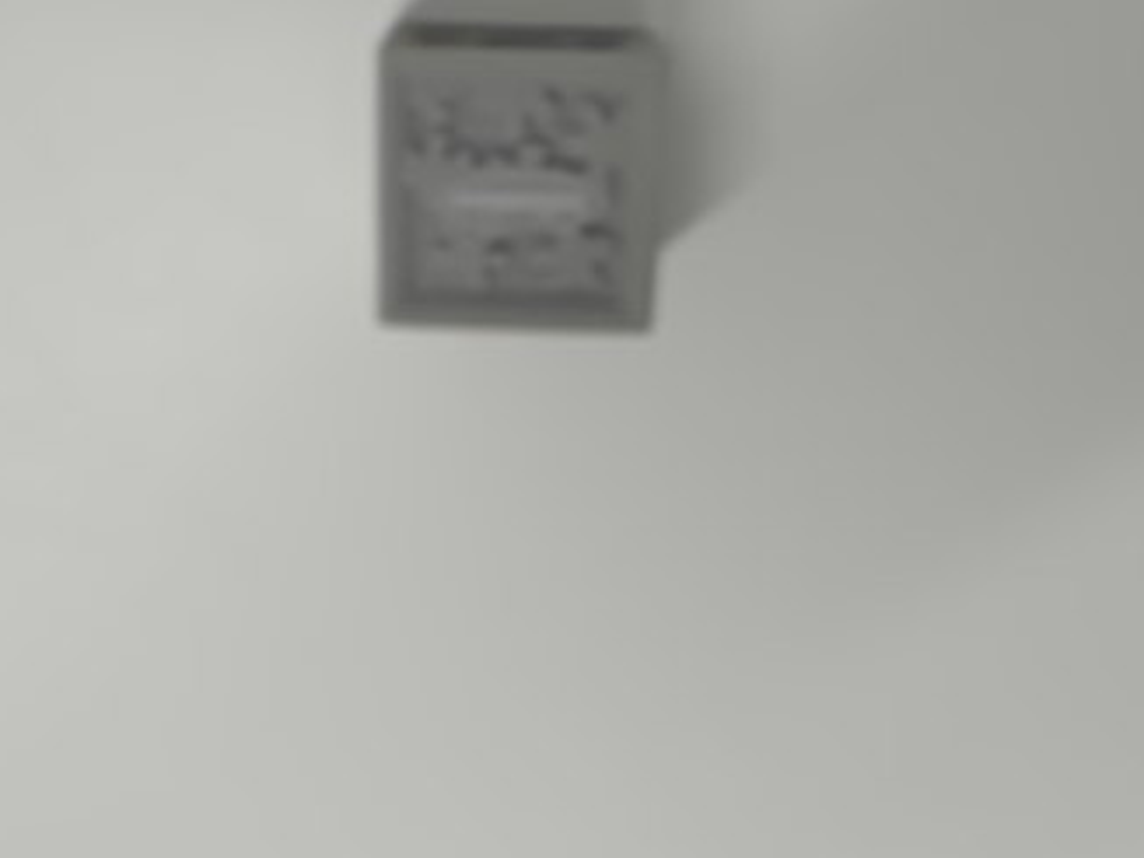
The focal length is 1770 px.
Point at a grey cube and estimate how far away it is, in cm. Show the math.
Pixel: (519, 134)
Opposite edges: (383, 171), (656, 179)
Size in pixels = √((656 − 383)² + (179 − 171)²) = 273 px
Real size ≈ 5.2 cm
Distance = focal length × real size ÷ size in pixels = 1770 × 5.2 ÷ 273 = 33.7 cm
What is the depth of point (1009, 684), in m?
0.425
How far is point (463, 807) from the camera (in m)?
0.437
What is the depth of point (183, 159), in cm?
38.9
